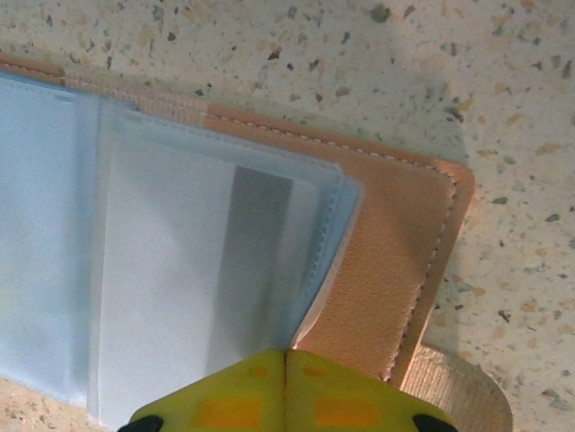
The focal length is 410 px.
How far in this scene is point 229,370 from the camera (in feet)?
0.256

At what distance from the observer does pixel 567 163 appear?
0.076m

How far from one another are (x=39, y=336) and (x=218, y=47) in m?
0.102

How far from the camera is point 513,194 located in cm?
8.0

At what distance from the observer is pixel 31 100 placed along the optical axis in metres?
0.102

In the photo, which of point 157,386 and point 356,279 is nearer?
point 356,279

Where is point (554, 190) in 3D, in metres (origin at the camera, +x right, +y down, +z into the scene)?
(0.051, -0.005, 0.078)

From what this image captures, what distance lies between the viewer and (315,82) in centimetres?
8.7

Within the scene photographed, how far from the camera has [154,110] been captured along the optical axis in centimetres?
10.0

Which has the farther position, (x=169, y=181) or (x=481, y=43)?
(x=169, y=181)

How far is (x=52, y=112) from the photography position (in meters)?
0.102

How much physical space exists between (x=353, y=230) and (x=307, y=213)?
0.036ft

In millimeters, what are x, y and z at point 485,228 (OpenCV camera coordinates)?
(40, 3, 83)

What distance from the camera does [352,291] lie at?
0.093m

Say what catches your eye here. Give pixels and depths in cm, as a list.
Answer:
- pinkish-tan cover (382, 280): 9.0 cm
- credit cards (171, 280): 10.2 cm

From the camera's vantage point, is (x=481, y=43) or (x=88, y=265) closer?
(x=481, y=43)

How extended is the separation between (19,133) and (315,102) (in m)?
0.079

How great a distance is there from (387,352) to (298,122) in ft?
0.186
